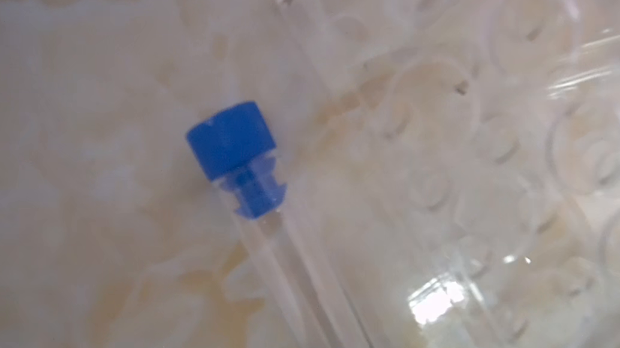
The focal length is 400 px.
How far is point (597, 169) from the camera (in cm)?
10.0
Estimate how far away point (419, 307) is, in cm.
10.0
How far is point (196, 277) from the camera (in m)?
0.094
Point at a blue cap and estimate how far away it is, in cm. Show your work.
Location: (230, 139)
Edges: (217, 113), (268, 211)
Apparent size = sqrt((268 - 217)^2 + (211 - 113)^2) = 110 px
Real size: about 2.3 cm
Depth = focal length * real size / apparent size = 400 * 2.3 / 110 = 8.4 cm
